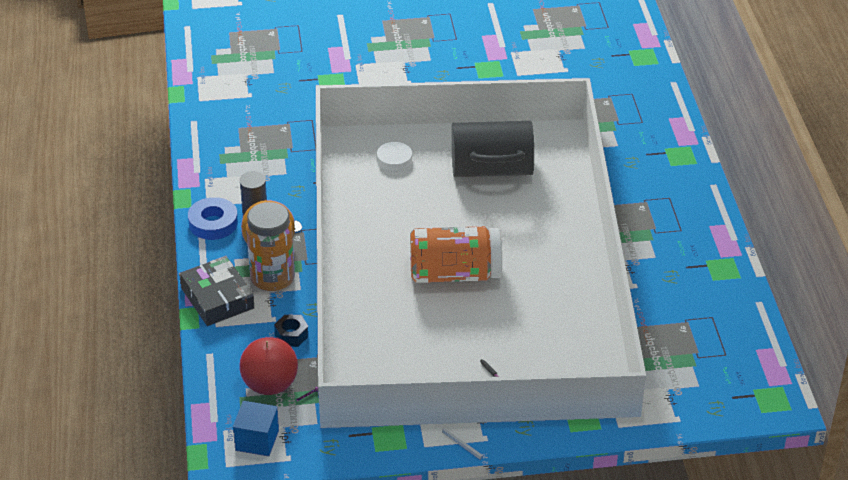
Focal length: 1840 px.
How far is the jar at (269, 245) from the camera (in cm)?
253.0
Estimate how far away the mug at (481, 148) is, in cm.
258.0
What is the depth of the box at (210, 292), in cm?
242.1
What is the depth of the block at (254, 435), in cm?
224.5
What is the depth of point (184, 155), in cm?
267.1
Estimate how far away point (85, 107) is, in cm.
376.1
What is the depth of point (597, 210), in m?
2.579
